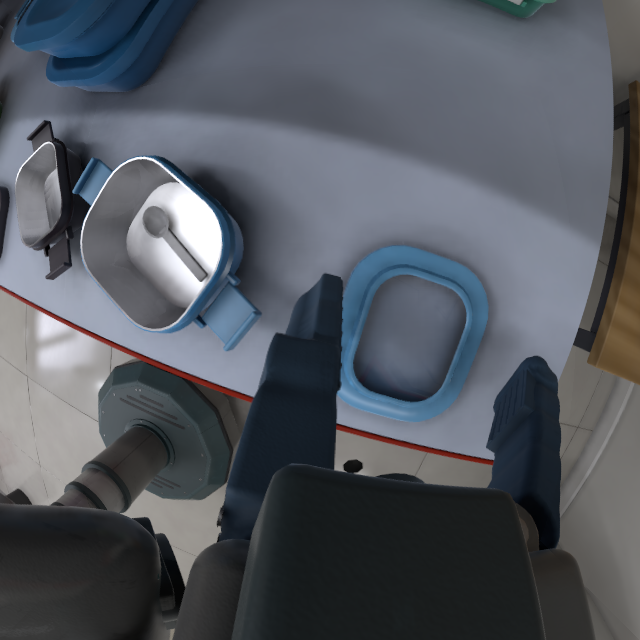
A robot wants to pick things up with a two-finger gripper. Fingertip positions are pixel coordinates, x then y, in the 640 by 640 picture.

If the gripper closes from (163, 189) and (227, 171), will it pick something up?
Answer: No

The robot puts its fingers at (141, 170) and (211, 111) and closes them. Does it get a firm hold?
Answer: No

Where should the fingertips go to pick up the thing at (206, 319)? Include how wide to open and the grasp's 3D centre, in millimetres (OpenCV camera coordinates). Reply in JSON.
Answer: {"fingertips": [[175, 335], [250, 204]], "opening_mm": 90, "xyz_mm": [-63, -27, 177]}

